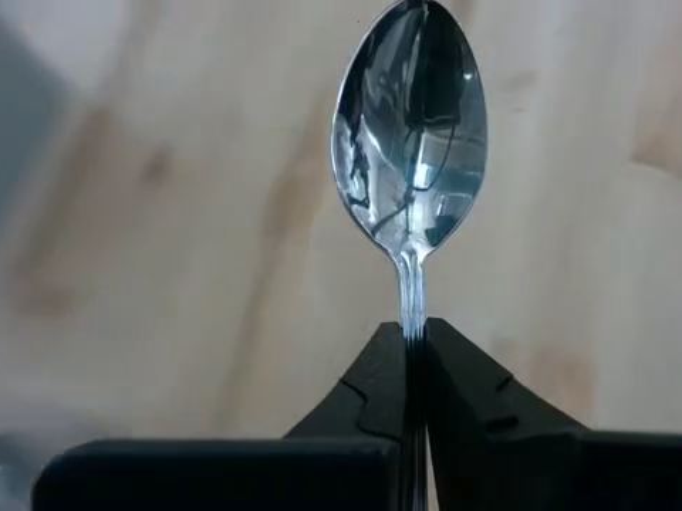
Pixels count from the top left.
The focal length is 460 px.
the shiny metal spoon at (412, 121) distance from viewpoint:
11 centimeters.
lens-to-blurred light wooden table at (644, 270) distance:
19 centimeters.
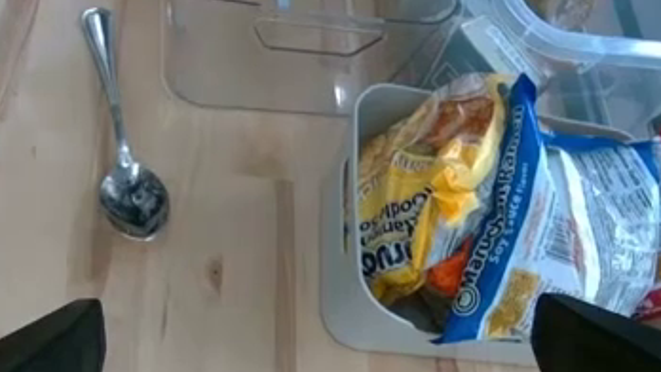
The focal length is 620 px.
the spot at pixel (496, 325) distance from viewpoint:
30 centimeters.
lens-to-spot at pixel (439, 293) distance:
32 centimeters.
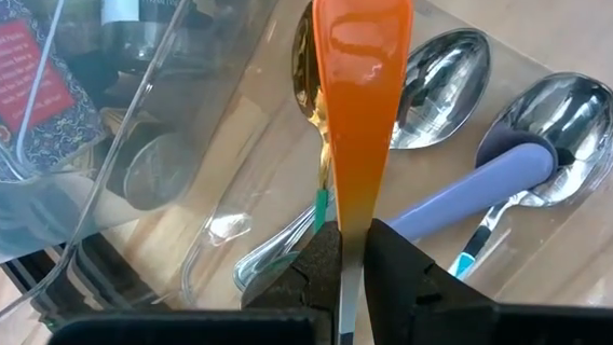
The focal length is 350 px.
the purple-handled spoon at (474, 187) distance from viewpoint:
15 centimeters.
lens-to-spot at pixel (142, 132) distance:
18 centimeters.
